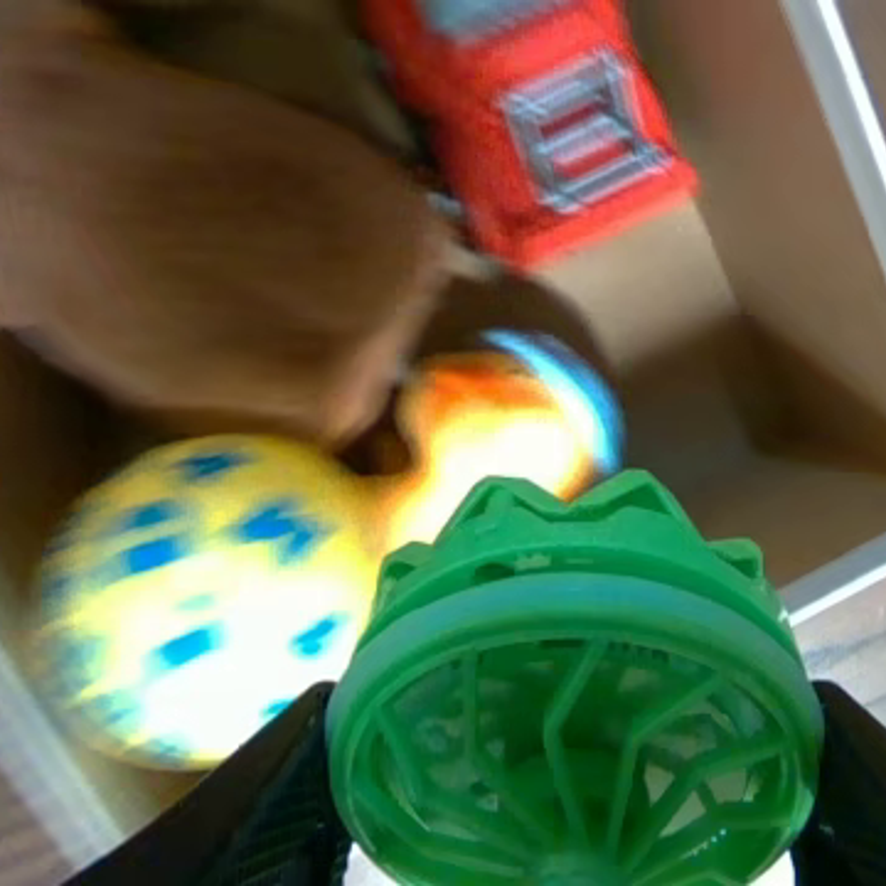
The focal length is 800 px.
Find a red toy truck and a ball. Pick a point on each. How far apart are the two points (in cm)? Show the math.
Red toy truck: pixel (518, 75), depth ~ 17.0 cm
Ball: pixel (212, 557), depth ~ 14.7 cm
Difference in the image plane ~ 11.4 cm
Depth difference = 17.0 - 14.7 = 2.3 cm
Total distance = sqrt(difference in the image plane**2 + depth difference**2) = sqrt(11.4**2 + 2.3**2) = 11.6 cm
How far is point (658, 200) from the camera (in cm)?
18.7
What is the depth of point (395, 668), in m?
0.072
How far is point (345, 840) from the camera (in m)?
0.092
